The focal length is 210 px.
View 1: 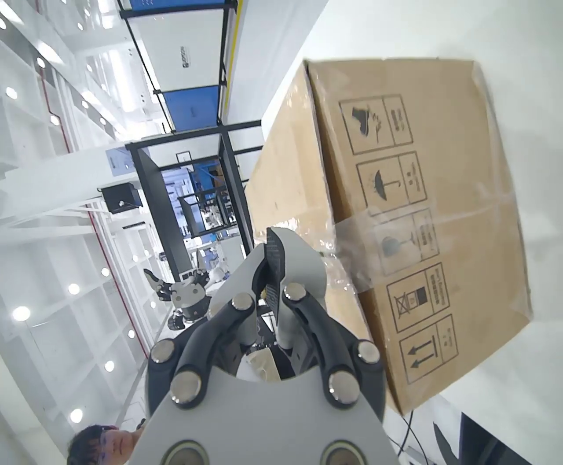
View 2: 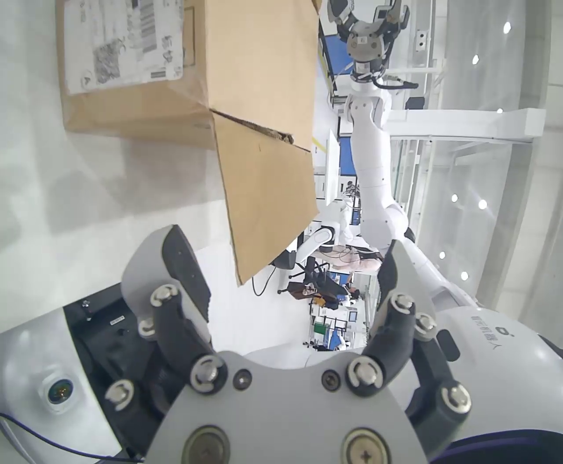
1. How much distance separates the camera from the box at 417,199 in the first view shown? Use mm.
147 millimetres
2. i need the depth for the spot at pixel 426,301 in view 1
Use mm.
154 millimetres
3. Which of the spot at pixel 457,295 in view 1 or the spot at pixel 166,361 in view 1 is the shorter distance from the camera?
the spot at pixel 166,361 in view 1
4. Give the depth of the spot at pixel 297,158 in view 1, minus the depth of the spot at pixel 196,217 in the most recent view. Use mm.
-191 millimetres
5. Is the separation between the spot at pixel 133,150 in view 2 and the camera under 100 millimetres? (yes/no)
no
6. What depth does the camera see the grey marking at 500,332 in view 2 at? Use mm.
294 millimetres
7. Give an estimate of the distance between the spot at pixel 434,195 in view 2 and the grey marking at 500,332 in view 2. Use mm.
6965 millimetres
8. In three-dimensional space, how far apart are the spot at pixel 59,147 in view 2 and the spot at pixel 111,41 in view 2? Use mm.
109 millimetres
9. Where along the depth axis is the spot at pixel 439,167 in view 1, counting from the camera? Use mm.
152 millimetres
